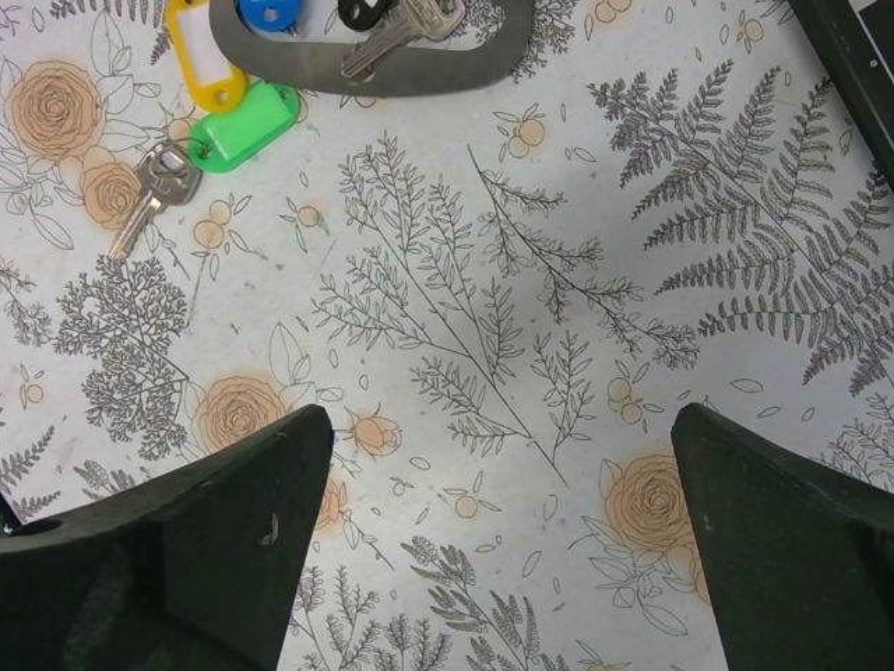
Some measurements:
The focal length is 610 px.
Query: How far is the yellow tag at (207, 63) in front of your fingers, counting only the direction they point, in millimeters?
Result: 150 mm
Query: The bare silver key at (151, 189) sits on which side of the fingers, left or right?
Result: left
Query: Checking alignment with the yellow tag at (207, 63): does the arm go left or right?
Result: left
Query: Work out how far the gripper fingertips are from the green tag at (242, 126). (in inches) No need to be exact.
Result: 7 in
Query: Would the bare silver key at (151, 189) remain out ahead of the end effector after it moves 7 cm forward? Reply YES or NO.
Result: YES
